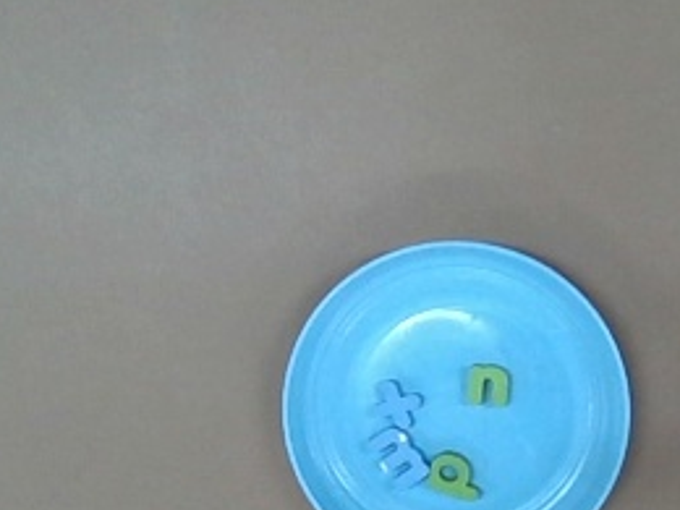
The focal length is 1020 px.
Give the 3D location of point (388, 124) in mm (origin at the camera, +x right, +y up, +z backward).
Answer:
(29, 73, -595)

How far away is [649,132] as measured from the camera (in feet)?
1.872

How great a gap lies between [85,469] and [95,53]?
0.245 metres

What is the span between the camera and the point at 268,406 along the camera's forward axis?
614mm

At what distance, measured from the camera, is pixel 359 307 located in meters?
0.591

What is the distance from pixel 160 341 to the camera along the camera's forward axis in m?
0.623

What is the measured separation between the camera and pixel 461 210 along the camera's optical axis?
1.937 feet

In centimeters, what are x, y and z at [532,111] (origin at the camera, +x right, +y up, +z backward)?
(11.0, 8.0, -58.1)

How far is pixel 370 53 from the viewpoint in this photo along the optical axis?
59.5 centimetres

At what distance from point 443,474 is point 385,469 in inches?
1.37

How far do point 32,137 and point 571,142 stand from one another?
31.1cm

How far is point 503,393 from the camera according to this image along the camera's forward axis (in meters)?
0.584

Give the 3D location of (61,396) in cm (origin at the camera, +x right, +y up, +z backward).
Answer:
(-16.7, -8.7, -63.5)

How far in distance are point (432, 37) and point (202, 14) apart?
13.0 centimetres

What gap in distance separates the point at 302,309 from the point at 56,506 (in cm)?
19.9

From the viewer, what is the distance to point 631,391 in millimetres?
577

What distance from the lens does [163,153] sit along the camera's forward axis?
61.7cm

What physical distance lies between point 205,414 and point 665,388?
0.276 metres
